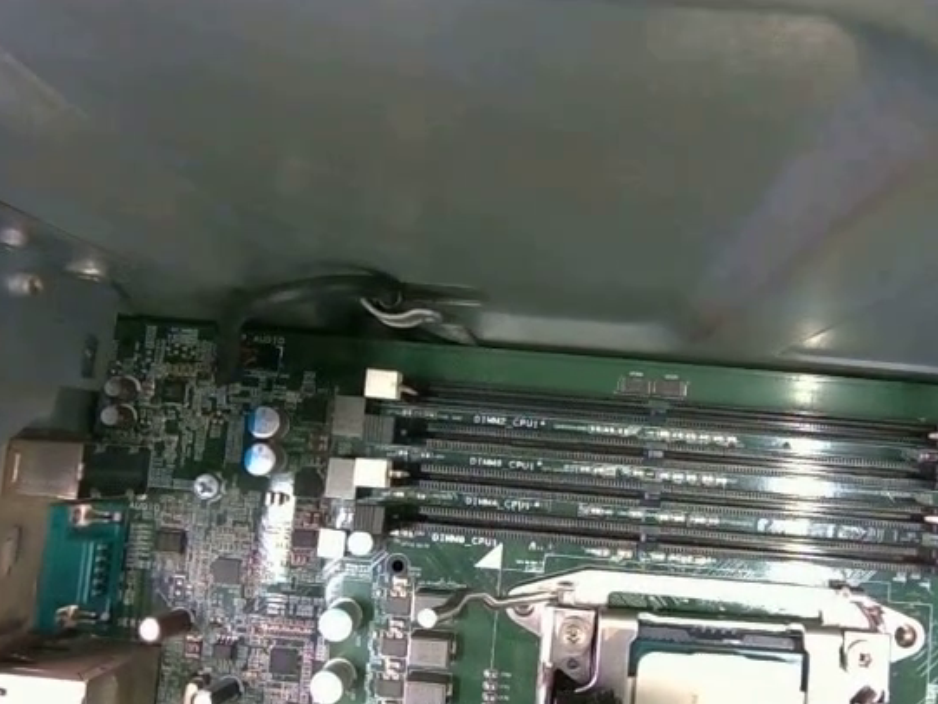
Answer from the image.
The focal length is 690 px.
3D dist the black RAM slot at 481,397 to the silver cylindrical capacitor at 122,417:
9cm.
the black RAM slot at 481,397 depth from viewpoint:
17cm.
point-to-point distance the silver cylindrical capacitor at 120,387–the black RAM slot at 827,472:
18cm.
